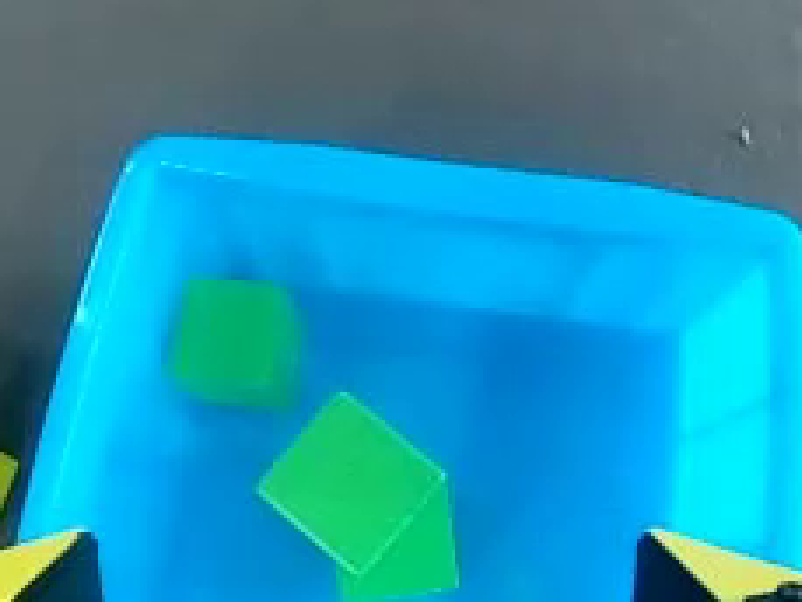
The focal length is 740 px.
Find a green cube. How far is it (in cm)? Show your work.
Position in the image: (351, 484)
Edges: (329, 556), (425, 459)
Span in the image = √((425 − 329)² + (556 − 459)²) = 136 px
True span ≈ 2.8 cm
Distance = focal length × true span ÷ span in the image = 740 × 2.8 ÷ 136 = 15.2 cm
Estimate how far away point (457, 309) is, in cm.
22.3
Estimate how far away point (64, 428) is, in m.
0.151
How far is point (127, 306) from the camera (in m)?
0.172
